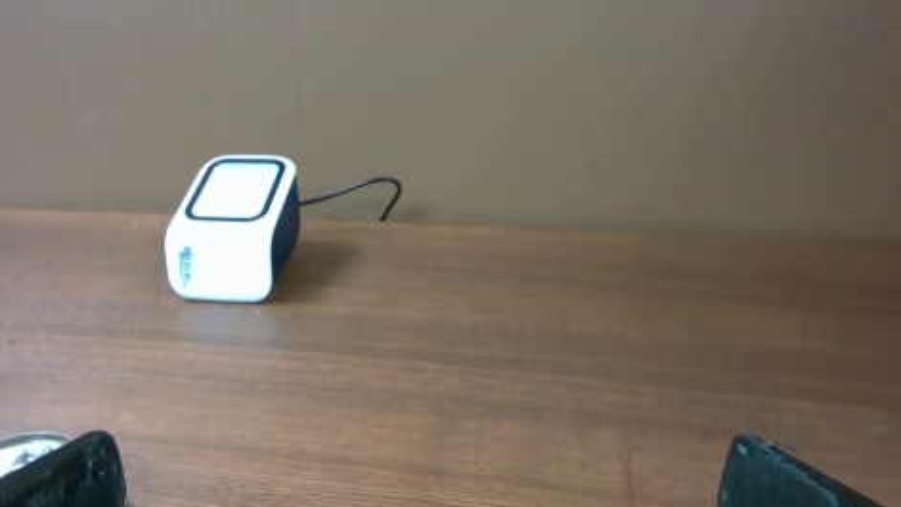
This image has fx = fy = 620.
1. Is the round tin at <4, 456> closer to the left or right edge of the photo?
Left.
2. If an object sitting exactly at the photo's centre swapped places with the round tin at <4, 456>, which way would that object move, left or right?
Left.
